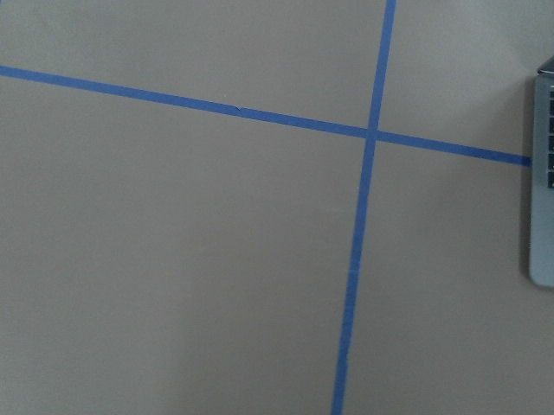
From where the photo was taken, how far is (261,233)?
38.3cm

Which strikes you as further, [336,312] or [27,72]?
[27,72]

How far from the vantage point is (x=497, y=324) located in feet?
1.223

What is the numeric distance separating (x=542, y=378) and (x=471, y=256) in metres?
0.126

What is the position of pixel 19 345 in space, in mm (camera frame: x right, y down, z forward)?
(-236, 125, 366)

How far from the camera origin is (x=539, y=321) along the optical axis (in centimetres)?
37.3

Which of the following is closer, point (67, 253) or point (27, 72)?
point (67, 253)

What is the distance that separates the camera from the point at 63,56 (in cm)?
40.7

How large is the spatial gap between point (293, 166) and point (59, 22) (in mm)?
284

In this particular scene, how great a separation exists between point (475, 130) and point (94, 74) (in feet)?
1.267

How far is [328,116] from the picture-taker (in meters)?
0.401

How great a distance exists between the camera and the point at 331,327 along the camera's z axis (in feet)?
1.218

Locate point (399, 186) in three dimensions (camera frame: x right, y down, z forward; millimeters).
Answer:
(119, -22, 391)

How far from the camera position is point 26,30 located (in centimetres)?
41.0

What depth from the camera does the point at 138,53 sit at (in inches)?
16.09

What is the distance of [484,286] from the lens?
378mm

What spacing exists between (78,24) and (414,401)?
1.618 feet

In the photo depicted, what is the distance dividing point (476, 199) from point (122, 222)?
1.122 ft

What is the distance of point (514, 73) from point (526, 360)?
0.928 feet

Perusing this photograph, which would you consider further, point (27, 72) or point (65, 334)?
point (27, 72)

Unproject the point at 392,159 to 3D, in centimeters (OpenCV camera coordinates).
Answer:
(11.4, -4.9, 39.5)
